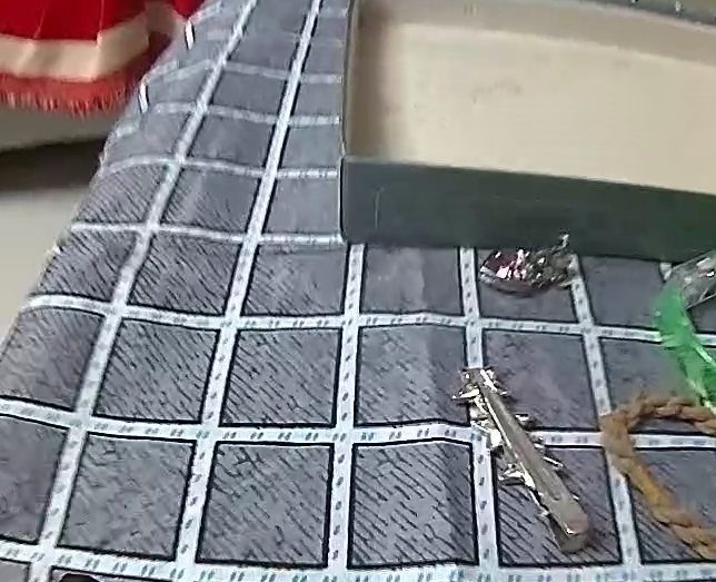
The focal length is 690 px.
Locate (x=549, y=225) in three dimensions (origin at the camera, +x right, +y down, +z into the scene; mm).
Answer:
(68, -24, 237)

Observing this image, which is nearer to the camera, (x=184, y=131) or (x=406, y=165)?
(x=406, y=165)

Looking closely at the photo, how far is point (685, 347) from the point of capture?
0.672 ft

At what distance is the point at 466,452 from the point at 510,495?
0.058ft

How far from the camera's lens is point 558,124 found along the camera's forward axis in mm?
312

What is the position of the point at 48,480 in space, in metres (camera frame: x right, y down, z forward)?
(-0.089, 0.051, 0.175)

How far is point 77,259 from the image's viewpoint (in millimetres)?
232

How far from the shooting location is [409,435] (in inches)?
7.46

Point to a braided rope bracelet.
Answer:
[689, 475]

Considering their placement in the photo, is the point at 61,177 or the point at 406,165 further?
the point at 61,177

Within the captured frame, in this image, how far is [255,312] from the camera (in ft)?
0.743

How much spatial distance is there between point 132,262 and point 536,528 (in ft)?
0.530

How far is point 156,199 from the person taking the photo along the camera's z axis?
0.858ft

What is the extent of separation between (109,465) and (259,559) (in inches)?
2.08

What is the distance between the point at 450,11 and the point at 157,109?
185 mm

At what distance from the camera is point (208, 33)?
379 millimetres

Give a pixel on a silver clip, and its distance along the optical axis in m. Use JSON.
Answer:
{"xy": [520, 459], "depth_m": 0.178}

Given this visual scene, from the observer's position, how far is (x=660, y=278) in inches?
9.53

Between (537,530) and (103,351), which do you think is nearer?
(537,530)
